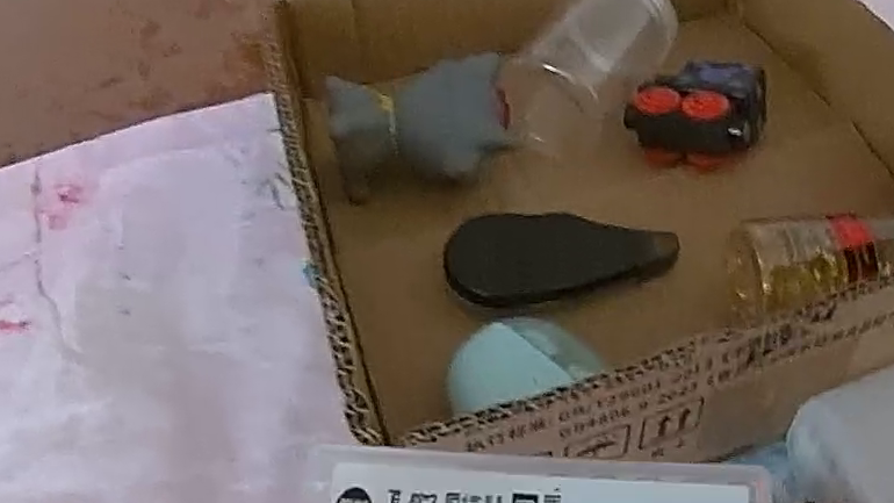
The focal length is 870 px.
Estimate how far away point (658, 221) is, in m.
0.343
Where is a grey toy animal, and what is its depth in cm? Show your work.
Position in the image: (435, 122)
Edges: (334, 141), (505, 113)
Apparent size = √((505 - 334)² + (141 - 113)²) = 173 px
True size ≈ 6.8 cm
Distance = focal length × true size / apparent size = 870 × 6.8 / 173 = 34.2 cm
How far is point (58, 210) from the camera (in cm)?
36.9
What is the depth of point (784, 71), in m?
0.411
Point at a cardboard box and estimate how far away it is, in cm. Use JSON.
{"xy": [700, 389], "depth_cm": 24.4}
